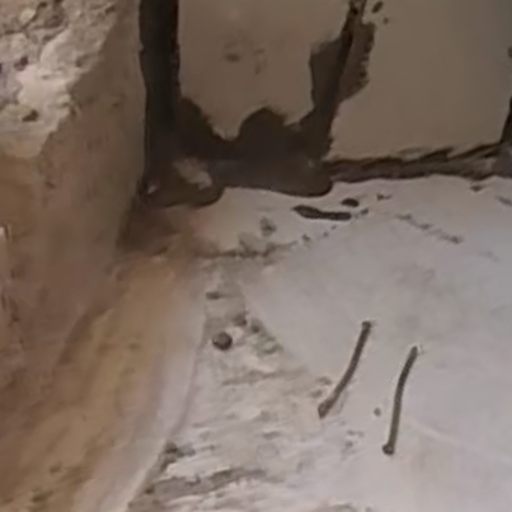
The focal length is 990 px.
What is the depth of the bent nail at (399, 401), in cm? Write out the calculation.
Edge pixels: (412, 347), (386, 456)
Actual size ≈ 8.4 cm
Apparent size = √((412 - 386)² + (456 - 347)²) = 112 px
Depth = focal length · actual size / apparent size = 990 · 8.4 / 112 = 74.2 cm
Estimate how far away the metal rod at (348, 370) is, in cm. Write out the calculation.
Edge pixels: (372, 323), (320, 419)
Actual size ≈ 8.3 cm
Apparent size = √((372 - 320)² + (419 - 323)²) = 109 px
Depth = focal length · actual size / apparent size = 990 · 8.3 / 109 = 75.4 cm
